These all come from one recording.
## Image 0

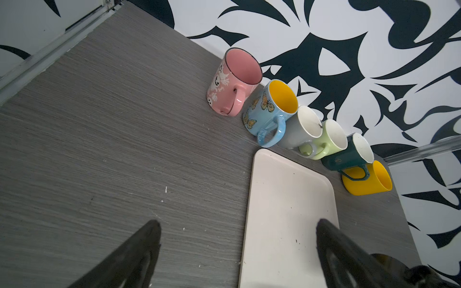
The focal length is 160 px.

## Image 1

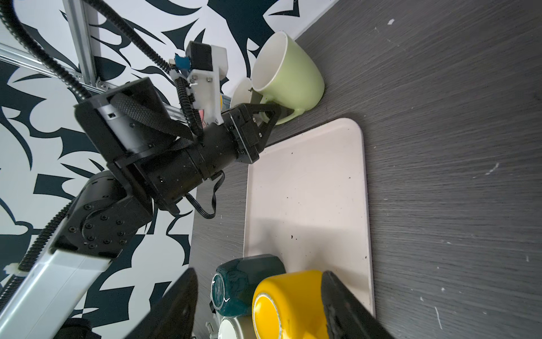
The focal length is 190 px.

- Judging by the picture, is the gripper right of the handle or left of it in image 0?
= left
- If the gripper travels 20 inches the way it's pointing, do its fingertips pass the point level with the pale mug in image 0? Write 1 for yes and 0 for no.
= 1
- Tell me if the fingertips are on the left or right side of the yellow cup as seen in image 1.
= left
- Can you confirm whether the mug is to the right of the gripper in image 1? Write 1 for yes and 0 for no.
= 1
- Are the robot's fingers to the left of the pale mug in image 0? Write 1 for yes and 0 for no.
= 1
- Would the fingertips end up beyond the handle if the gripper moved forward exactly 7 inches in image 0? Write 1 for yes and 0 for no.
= 0
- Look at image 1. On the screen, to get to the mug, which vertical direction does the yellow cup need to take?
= up
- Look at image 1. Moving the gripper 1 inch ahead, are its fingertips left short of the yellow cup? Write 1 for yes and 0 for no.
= 1
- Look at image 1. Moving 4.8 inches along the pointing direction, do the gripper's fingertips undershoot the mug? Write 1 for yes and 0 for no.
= 1
